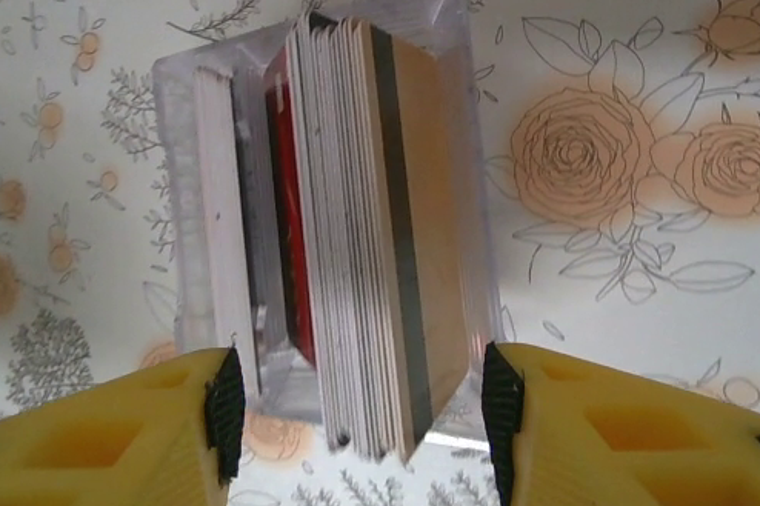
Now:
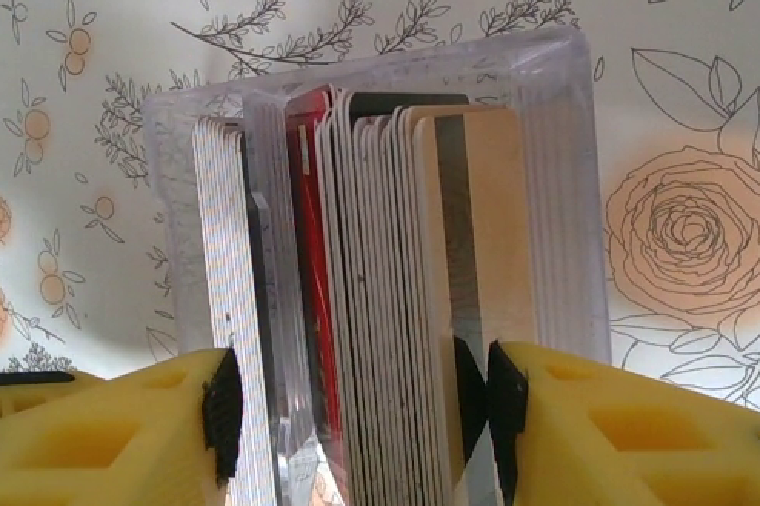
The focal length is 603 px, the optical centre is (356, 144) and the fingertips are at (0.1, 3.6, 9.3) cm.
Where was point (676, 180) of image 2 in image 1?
[560, 115]
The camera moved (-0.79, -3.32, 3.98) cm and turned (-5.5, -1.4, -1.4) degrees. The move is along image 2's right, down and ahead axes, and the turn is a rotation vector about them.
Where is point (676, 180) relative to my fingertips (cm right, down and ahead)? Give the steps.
In image 1: (560, 115)
Lens distortion: small
With the camera's turn undone = (560, 115) rotated by (5.5, 1.4, 1.4) degrees = (580, 61)
Shift in y = 61 - 180 = -119 px
Pixels from centre = 61 - 144 = -83 px
Depth = (focal length * move down - pixels from centre * move ahead) / shift = (603 * (-3.32) - (-83) * 3.98) / (-119) = (-2001.96 - (-330.34)) / (-119) = -1671.62 / (-119) = 14.0 cm
Right of the camera = (x - centre x) * depth / focal length = (676 - 356) * 14.0 / 603 = 7.4 cm
Down from the camera = (y - centre y) * depth / focal length = (180 - 144) * 14.0 / 603 = 0.8 cm
From the fingertips = (right, down, depth) - fingertips = (7.4, 0.8, 14.0) - (0.1, 3.6, 9.3) = (7.3, -2.8, 4.7) cm
Is that point where the fingertips would close? no
